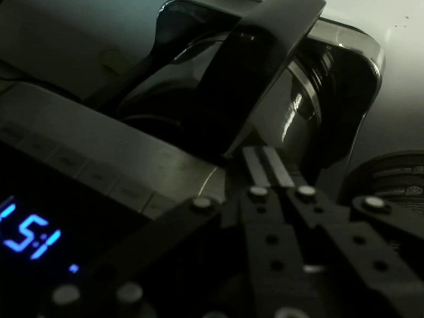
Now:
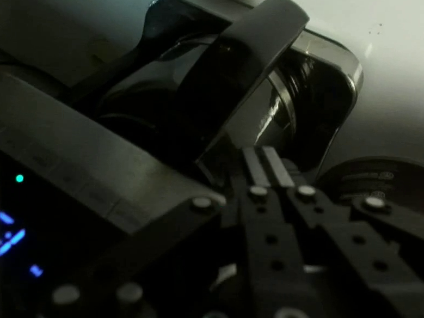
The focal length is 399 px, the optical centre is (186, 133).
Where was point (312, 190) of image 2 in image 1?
on the gripper
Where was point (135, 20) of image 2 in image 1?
[145, 28]
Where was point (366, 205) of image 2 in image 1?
on the gripper
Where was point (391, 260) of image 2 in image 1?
on the gripper
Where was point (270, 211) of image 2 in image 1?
on the gripper
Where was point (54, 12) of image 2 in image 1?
[62, 24]
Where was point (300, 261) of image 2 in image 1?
on the gripper
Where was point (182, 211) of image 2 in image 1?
on the gripper
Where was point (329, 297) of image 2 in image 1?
on the gripper
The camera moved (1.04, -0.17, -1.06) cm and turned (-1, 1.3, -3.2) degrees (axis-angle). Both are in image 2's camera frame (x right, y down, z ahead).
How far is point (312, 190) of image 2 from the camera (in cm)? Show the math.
Same point in image 1: it moves with the camera, so can't triangulate
Estimated depth ≈ 13.0 cm
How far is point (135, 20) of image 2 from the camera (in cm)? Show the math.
Same point in image 1: (145, 28)
Lens distortion: small
Without the rotation = (145, 28) rotated by (1, -1.3, 3.2) degrees = (142, 18)
Parallax in x = 142 − 135 = 7 px, too small to triangulate
Estimated depth ≈ 61.2 cm
